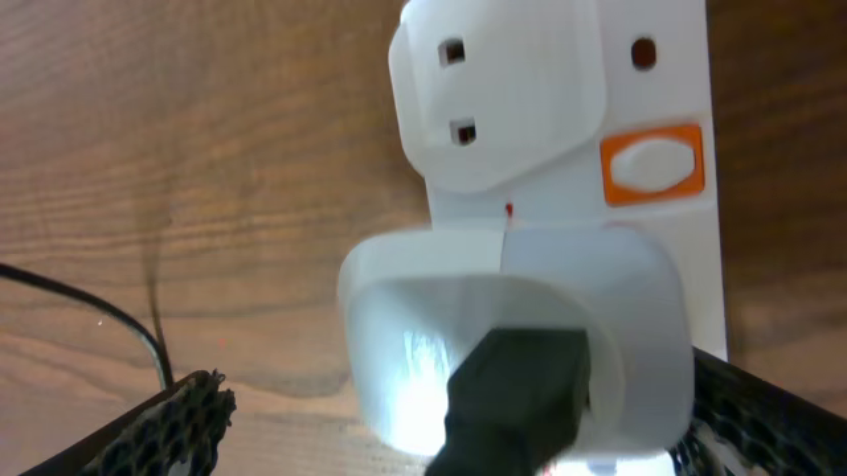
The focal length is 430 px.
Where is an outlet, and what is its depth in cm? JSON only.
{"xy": [495, 60], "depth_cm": 9.6}
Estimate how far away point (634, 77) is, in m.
0.089
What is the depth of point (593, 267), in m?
0.072
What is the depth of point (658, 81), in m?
0.089
